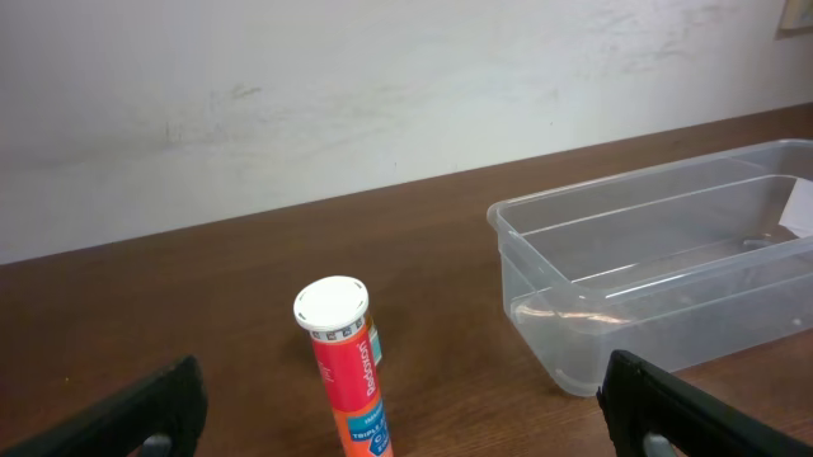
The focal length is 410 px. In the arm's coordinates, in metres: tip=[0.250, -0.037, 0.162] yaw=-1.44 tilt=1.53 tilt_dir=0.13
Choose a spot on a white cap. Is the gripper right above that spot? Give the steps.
White cap: pixel (332, 302)
Where the gripper would land: below the picture
Offset right in the picture ≈ -0.037 m
Offset up in the picture ≈ 0.079 m
Picture right, in the arm's axes = (cos(yaw), sin(yaw)) = (cos(-1.44), sin(-1.44)) = (0.130, -0.991)
Picture up, in the arm's axes = (-sin(yaw), cos(yaw)) = (0.991, 0.130)
Move = offset right * picture right + offset up * picture up = -0.037 * (0.130, -0.991) + 0.079 * (0.991, 0.130) = (0.073, 0.047) m
Target = tip + move = (0.250, -0.037) + (0.073, 0.047) = (0.323, 0.010) m
Distance to move = sqrt(0.073^2 + 0.047^2) = 0.087 m
Lined up (within 0.02 m)? 0.087 >= 0.02, so no
